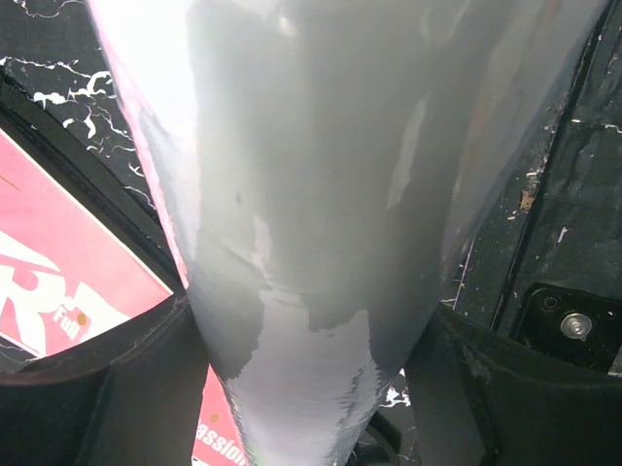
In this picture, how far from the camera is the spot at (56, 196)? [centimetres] 34.6 cm
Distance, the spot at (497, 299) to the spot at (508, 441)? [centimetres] 27.5 cm
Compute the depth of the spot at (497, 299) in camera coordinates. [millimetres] 315 mm
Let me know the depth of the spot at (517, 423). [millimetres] 61 mm
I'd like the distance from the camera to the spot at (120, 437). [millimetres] 75 mm
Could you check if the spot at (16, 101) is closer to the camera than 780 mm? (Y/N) Y
